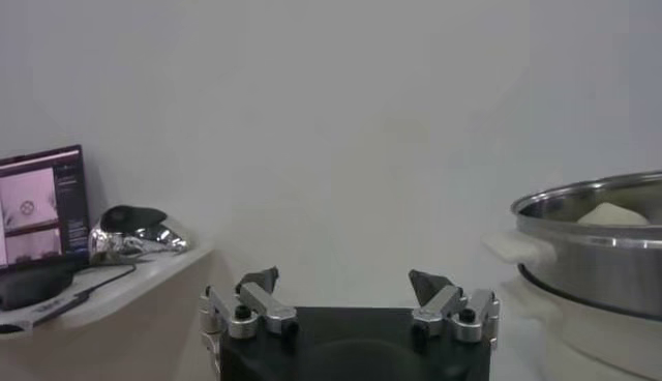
Roughly how far is the monitor at (41, 202) from the spot at (47, 111) in the actual scene? (Unit: inches)
Answer:
7.8
What is the distance between the camera and the monitor at (41, 202)? (Unit: inches)
Answer:
28.0
Quick one: depth of the spot at (508, 15)? (Unit: inches)
Answer:
25.5
Tell me how far into the scene the spot at (451, 243) sits, measured from the camera. (Unit: inches)
Answer:
27.2
